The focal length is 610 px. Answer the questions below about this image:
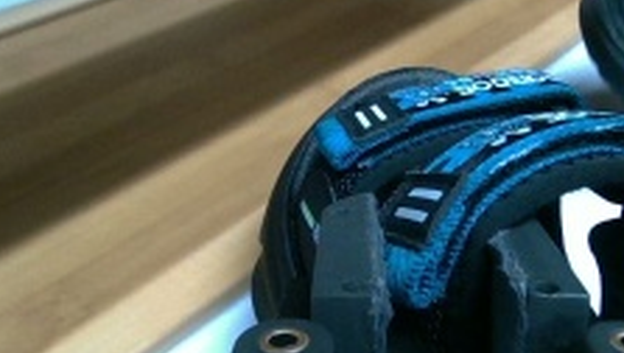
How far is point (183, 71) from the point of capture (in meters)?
0.297

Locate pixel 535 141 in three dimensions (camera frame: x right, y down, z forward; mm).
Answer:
(34, -5, 88)

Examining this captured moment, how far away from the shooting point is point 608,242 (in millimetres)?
94

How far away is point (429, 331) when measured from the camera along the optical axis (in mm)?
84

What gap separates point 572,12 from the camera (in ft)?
1.075

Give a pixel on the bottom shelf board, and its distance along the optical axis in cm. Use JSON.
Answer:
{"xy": [57, 107], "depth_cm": 27.7}

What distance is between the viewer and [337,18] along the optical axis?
0.334 meters

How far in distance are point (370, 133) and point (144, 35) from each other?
0.227m

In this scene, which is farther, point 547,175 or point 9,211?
point 9,211

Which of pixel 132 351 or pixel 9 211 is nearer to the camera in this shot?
pixel 132 351

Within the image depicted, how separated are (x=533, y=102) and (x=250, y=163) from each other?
136 millimetres

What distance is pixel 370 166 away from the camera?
0.411 feet

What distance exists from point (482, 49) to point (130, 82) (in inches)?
6.83

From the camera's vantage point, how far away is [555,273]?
73 mm

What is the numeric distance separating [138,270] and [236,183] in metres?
0.051

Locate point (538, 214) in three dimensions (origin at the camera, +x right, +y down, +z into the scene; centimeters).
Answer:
(3.4, 0.6, 8.9)

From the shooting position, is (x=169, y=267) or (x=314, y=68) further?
(x=314, y=68)

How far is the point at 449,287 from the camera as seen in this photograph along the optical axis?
3.27 inches
